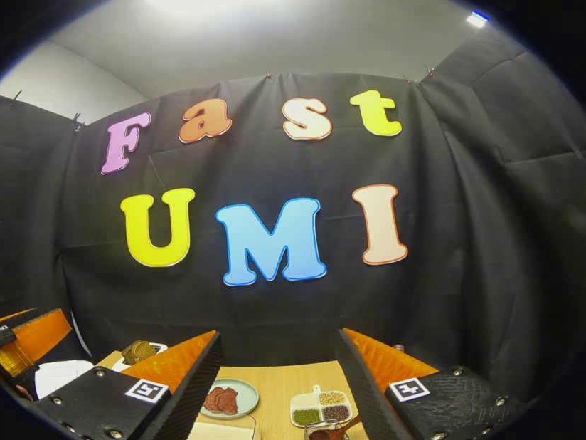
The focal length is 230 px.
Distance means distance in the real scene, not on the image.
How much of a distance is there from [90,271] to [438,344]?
1463 mm

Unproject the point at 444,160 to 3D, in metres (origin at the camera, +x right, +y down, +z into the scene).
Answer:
(0.606, -0.281, 0.738)

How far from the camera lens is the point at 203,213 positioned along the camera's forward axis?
0.737 meters

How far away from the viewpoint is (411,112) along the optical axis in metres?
0.821

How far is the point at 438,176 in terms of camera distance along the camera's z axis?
29.27 inches

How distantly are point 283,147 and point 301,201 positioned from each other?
235 millimetres

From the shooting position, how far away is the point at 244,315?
2.282 feet

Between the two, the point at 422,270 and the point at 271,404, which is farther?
the point at 422,270

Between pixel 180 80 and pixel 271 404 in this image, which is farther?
pixel 180 80

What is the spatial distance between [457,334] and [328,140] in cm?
98.4

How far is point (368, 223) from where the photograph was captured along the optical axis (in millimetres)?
754

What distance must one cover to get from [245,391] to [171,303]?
1.425 ft

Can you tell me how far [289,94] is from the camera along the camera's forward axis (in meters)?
0.835

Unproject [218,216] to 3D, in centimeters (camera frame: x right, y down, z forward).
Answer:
(-24.9, -1.5, 73.8)

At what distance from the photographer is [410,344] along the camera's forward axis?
2.197 feet

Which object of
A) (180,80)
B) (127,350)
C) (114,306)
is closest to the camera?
(127,350)

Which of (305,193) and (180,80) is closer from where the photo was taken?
(305,193)

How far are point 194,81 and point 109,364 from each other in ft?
8.028

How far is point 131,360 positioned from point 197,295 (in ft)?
1.170

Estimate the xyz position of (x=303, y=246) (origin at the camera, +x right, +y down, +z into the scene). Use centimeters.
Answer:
(3.4, 9.8, 73.8)

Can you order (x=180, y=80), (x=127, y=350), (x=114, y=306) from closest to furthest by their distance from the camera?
(x=127, y=350)
(x=114, y=306)
(x=180, y=80)

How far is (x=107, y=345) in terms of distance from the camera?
58.4cm

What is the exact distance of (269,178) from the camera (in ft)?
2.519
